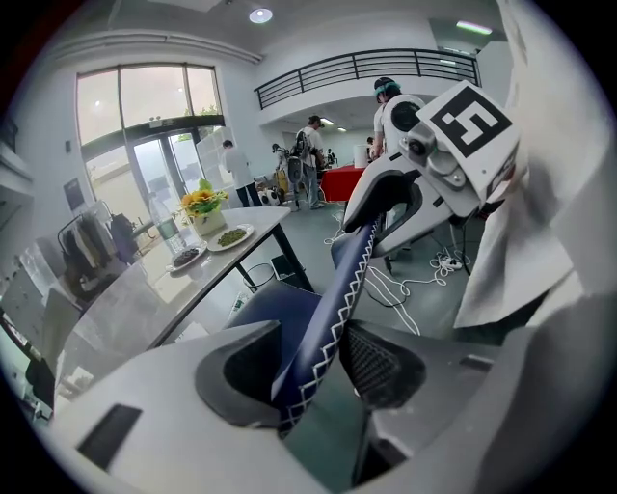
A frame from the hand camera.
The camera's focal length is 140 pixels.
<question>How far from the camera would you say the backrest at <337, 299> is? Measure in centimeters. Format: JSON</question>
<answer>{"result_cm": 9.8}</answer>
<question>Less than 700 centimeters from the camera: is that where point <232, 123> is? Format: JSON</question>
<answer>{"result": true}</answer>
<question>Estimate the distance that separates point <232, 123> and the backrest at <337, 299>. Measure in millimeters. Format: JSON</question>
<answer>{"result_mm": 4983}</answer>
